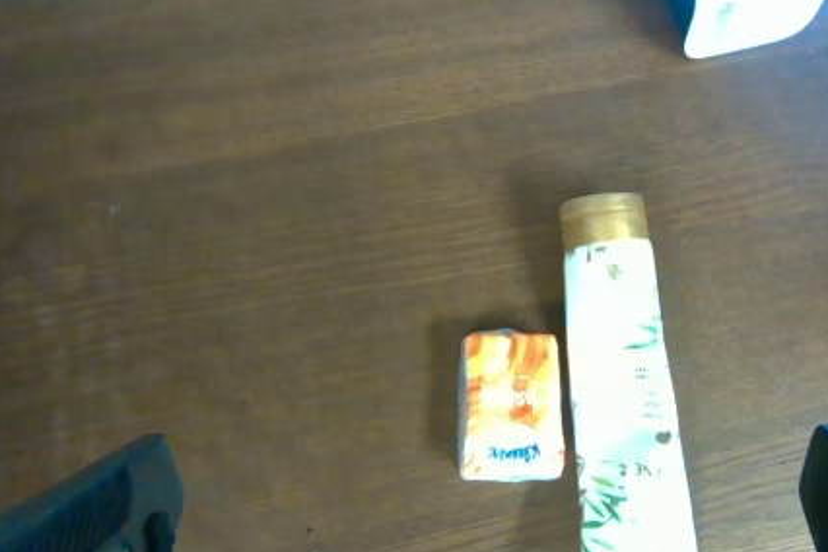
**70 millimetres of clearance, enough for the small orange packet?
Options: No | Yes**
Yes

